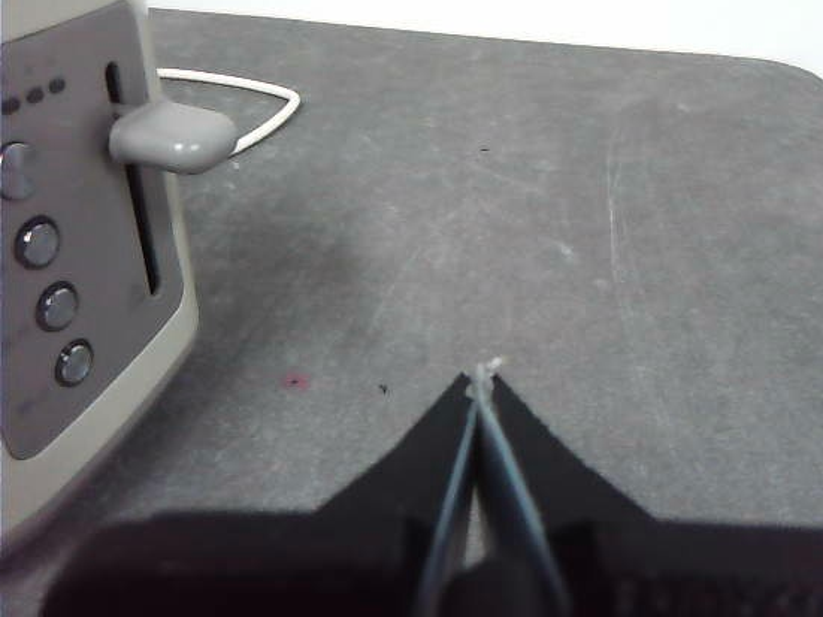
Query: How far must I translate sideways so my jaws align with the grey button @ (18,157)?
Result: 11.5 centimeters left
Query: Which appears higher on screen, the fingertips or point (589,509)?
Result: The fingertips
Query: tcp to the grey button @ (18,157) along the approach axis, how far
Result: Roughly 4.7 centimeters
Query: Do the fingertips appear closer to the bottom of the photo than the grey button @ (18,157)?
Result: Yes
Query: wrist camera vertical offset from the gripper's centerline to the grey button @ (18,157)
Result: 3.5 centimeters up
